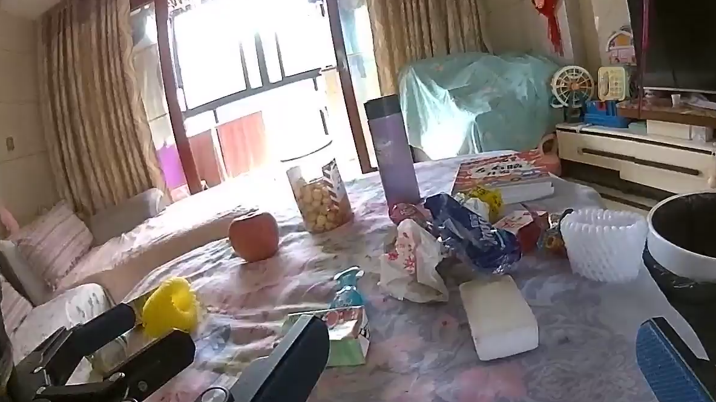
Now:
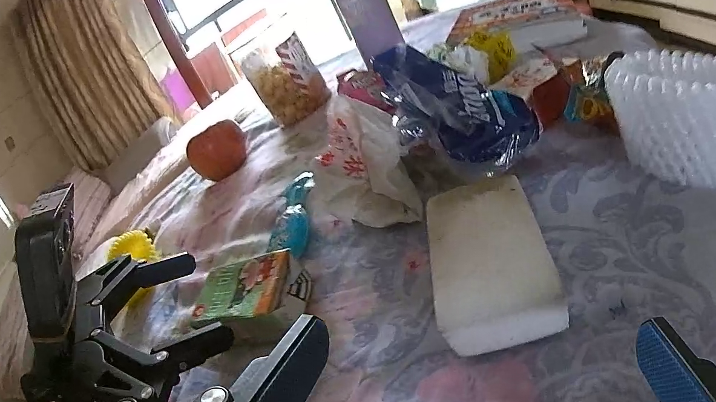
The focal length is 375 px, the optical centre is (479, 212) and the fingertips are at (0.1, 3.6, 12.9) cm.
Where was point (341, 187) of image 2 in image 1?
[392, 277]
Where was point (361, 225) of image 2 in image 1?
[407, 301]
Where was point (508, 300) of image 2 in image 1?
[509, 328]
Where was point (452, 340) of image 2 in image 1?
[479, 346]
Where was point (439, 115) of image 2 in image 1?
[467, 239]
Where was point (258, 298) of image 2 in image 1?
[344, 331]
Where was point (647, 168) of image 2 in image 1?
[581, 274]
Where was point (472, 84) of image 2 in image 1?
[486, 224]
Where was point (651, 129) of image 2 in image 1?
[585, 253]
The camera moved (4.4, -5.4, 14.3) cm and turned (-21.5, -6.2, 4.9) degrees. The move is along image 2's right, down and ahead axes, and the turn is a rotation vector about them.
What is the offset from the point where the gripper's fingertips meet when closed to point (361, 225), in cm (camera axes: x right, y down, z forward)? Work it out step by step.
Match in image 1: (407, 301)
Lens distortion: small
Corrected for the turn = (407, 301) rotated by (21.5, 6.2, -4.9) degrees = (451, 162)
Disparity in x = 451 - 361 = 90 px
Pixels from centre = 451 - 479 = -28 px
Depth = (focal length · move right - pixels from centre · move ahead) / disparity = (375 · 4.4 - (-28) · 14.3) / 90 = (1650 - (-400.4)) / 90 = 2050.4 / 90 = 22.8 cm
Right of the camera ≈ -7.5 cm
Down from the camera ≈ 0.8 cm
Offset = (right, down, depth) - fingertips = (-7.5, 0.8, 22.8) - (0.1, 3.6, 12.9) = (-7.6, -2.8, 9.9) cm
Between the fingers? no
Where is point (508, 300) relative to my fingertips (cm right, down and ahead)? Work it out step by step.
Match in image 1: (509, 328)
Lens distortion: small
Corrected for the turn = (509, 328) rotated by (21.5, 6.2, -4.9) degrees = (552, 180)
Disparity in y = 180 - 300 = -120 px
Pixels from centre = 180 - 212 = -32 px
Depth = (focal length · move down - pixels from centre · move ahead) / disparity = (375 · (-5.4) - (-32) · 14.3) / (-120) = (-2025 - (-457.6)) / (-120) = -1567.4 / (-120) = 13.1 cm
Right of the camera = (x - centre x) · depth / focal length = (508 - 479) · 13.1 / 375 = 1.0 cm
Down from the camera = (y - centre y) · depth / focal length = (300 - 212) · 13.1 / 375 = 3.1 cm
Offset = (right, down, depth) - fingertips = (1.0, 3.1, 13.1) - (0.1, 3.6, 12.9) = (0.9, -0.5, 0.2) cm
Between the fingers? yes
